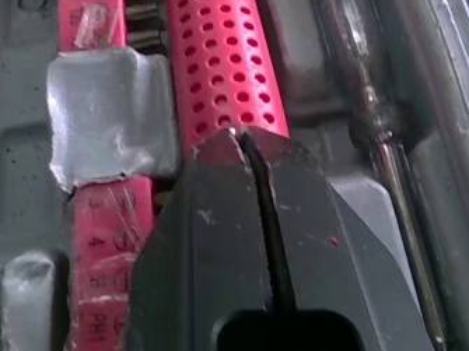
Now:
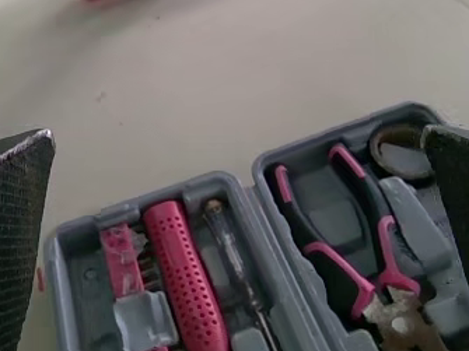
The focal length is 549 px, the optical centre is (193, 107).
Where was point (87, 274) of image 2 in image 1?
[26, 0]
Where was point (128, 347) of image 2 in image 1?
[61, 163]
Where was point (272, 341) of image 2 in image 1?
[412, 222]
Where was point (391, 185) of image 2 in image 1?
out of view
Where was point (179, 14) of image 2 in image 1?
out of view
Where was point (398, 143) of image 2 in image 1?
out of view
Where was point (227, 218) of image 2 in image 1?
out of view
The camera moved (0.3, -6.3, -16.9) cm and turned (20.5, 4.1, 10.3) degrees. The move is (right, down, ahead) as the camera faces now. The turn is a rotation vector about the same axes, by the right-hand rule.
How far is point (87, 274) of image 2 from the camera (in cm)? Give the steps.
In image 1: (26, 0)
Lens distortion: small
With the camera's turn undone = (26, 0) rotated by (-20.5, -4.1, -10.3) degrees = (-18, 234)
Parallax in x = -18 − 87 = -105 px
Pixels from centre = -18 − 193 = -211 px
Depth = (focal length × move right − pixels from centre × move ahead) / parallax = (549 × 0.3 − (-211) × (-16.9)) / (-105) = (164.7 − 3565.9) / (-105) = -3401.2 / (-105) = 32.4 cm
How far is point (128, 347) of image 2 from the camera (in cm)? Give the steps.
In image 1: (61, 163)
Lens distortion: small
With the camera's turn undone = (61, 163) rotated by (-20.5, -4.1, -10.3) degrees = (33, 413)
Parallax in x = 33 − 128 = -95 px
Pixels from centre = 33 − 193 = -160 px
Depth = (focal length × move right − pixels from centre × move ahead) / parallax = (549 × 0.3 − (-160) × (-16.9)) / (-95) = (164.7 − 2704) / (-95) = -2539.3 / (-95) = 26.7 cm
